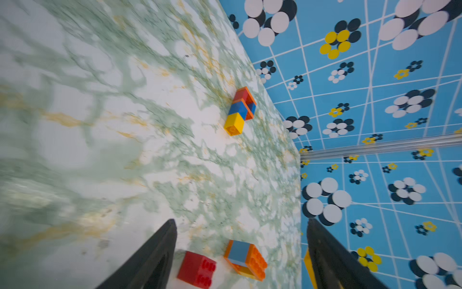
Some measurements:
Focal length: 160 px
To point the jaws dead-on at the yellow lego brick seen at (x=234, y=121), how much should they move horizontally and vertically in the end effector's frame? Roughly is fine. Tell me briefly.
Move 0.01 m to the left and 0.05 m down.
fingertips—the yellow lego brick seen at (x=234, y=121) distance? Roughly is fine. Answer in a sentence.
The gap between the jaw tips and the yellow lego brick seen at (x=234, y=121) is about 0.29 m.
